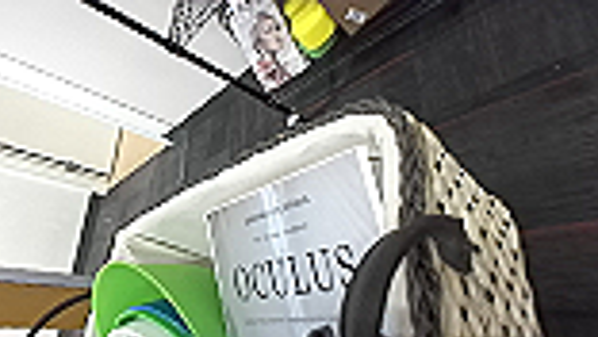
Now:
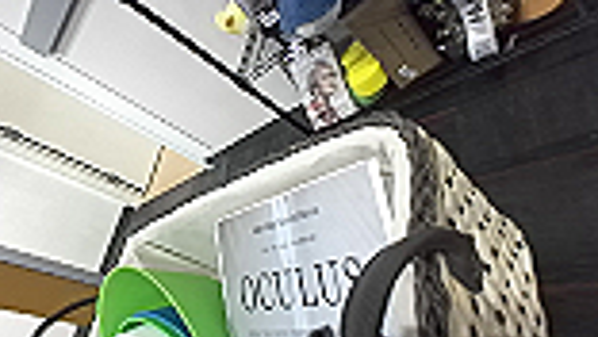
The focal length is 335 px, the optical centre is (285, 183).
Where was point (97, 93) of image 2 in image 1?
[27, 77]
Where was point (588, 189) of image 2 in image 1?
[552, 126]
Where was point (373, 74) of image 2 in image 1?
[319, 21]
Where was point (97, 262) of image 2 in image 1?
[70, 255]
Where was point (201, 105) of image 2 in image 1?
[146, 77]
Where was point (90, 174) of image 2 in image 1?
[46, 165]
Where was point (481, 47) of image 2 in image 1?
out of view
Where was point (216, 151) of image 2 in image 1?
[174, 125]
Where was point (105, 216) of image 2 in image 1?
[72, 207]
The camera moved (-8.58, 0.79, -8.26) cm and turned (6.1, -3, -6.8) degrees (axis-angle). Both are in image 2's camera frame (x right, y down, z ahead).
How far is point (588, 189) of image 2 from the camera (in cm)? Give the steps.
In image 1: (552, 126)
Lens distortion: small
With the camera's turn undone = (552, 126) rotated by (-6.1, 3, 6.8) degrees = (583, 194)
Disparity in x = 583 − 588 = -5 px, too small to triangulate
Depth by eye ≈ 78.8 cm
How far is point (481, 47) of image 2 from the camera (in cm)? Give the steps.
In image 1: out of view, so can't triangulate
Depth by eye ≈ 87.1 cm
